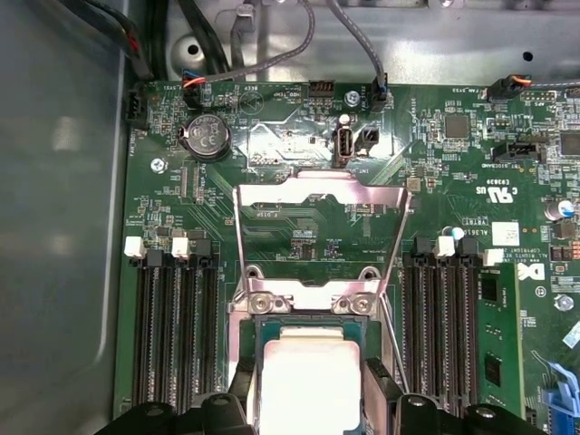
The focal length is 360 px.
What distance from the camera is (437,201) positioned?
0.571ft

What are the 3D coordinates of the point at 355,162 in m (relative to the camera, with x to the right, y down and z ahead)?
(0.032, -0.029, 0.176)

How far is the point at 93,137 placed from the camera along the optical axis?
0.495 feet

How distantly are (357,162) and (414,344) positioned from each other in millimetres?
90

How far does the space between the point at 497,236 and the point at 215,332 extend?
142mm

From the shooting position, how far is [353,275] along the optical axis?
17.0cm

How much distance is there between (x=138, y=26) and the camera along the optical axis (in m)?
0.187

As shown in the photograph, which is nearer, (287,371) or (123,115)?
(287,371)

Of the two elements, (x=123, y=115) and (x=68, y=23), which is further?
(x=123, y=115)

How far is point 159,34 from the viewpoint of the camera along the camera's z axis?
0.198 m

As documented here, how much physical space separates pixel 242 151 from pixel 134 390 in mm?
122

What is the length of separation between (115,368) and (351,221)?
0.130m

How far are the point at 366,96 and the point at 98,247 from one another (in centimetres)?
14.5

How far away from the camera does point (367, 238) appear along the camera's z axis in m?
0.172

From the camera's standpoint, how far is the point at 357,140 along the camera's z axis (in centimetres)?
17.5

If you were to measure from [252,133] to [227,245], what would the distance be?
56 mm

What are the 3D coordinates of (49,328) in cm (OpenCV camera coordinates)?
(-8.5, 3.8, 12.5)

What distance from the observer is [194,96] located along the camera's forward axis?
0.170 metres

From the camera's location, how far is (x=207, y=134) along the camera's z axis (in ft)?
0.562

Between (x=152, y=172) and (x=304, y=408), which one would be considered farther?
(x=152, y=172)

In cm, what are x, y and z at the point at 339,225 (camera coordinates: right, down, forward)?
(2.4, 0.2, 17.3)
